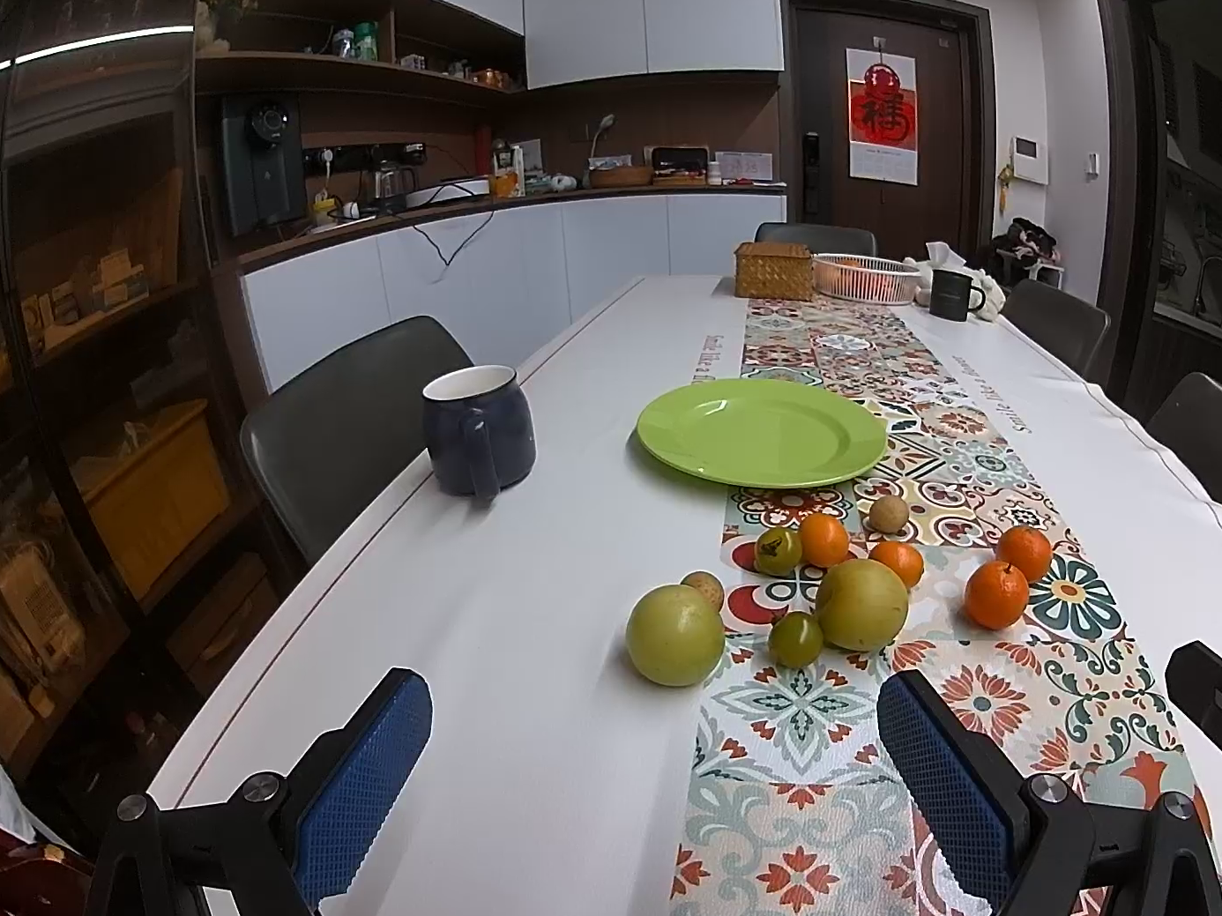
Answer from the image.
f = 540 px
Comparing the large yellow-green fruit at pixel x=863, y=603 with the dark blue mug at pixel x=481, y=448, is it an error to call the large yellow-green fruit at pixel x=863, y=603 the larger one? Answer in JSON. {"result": "yes"}
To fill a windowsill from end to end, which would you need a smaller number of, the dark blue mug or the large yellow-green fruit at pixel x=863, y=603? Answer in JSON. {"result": "the dark blue mug"}
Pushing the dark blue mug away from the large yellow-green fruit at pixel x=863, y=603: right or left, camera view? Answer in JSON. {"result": "left"}
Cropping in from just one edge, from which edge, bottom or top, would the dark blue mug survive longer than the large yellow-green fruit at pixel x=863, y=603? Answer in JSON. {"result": "bottom"}
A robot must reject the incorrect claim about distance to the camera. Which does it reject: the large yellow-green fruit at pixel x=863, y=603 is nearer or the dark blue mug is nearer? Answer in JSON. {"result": "the dark blue mug is nearer"}
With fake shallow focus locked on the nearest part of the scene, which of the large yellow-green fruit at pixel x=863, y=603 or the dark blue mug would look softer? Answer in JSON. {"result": "the dark blue mug"}
